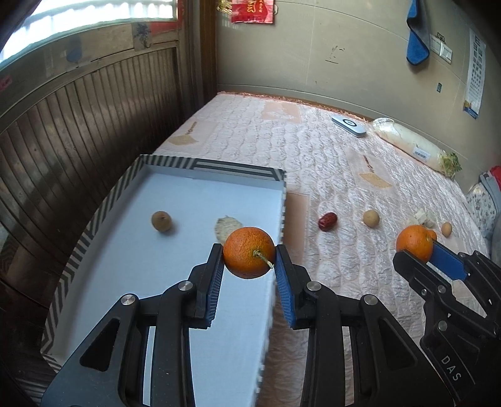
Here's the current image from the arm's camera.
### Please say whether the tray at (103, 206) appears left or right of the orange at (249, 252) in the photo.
left

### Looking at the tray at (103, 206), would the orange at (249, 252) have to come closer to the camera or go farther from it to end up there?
farther

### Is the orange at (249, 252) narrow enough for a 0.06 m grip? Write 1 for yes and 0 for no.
1

